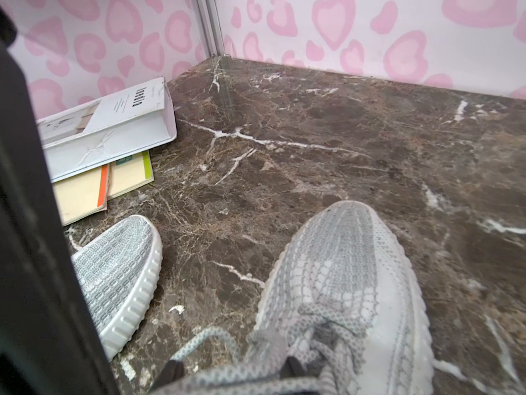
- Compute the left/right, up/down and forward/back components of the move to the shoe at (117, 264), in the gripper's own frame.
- 9.0 cm to the left, 3.8 cm down, 11.5 cm forward.
